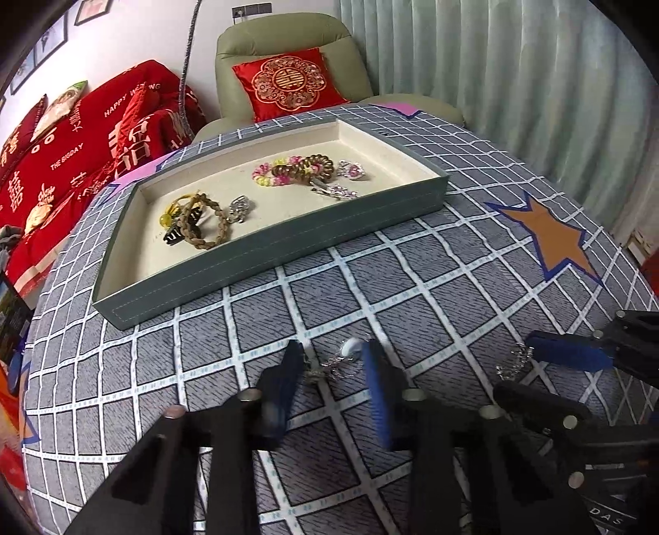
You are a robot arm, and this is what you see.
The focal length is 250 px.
Guess how far the red cushion at pixel [288, 84] is from the lens. No need to be exact.
Approximately 799 mm.

Looking at this photo, what's the depth of the grey tray at pixel [264, 251]? No need to be exact.
Maybe 155 mm.

depth of the white disc at pixel [351, 347]
No need to be exact.
I'd estimate 128 mm.

Of point [470, 253] and point [162, 362], which is a longer way from the camera?
Point [470, 253] lies farther out.

